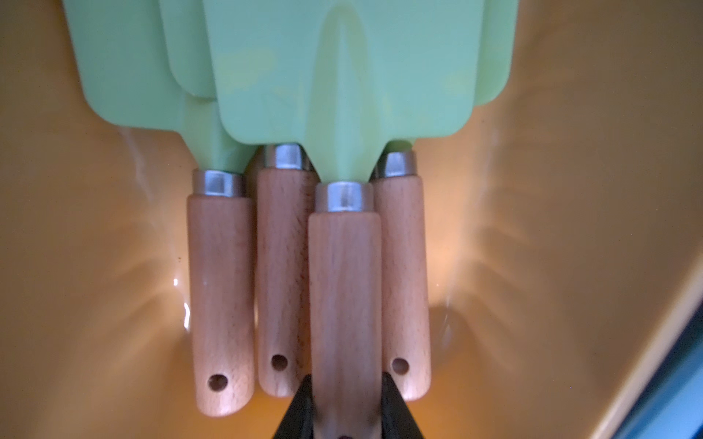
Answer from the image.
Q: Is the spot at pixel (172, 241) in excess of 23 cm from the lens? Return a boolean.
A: False
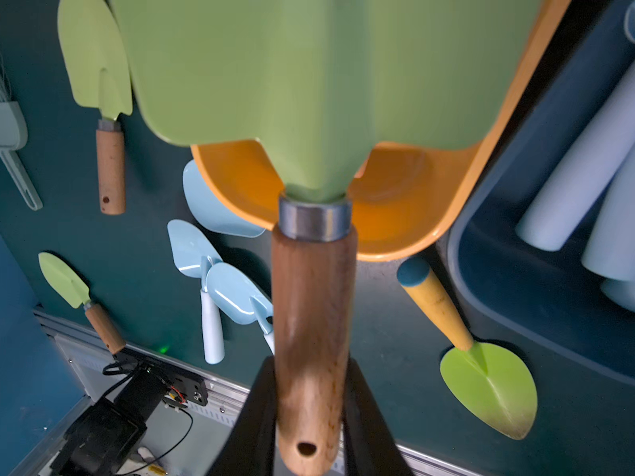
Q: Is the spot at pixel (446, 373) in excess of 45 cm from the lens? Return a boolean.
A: False
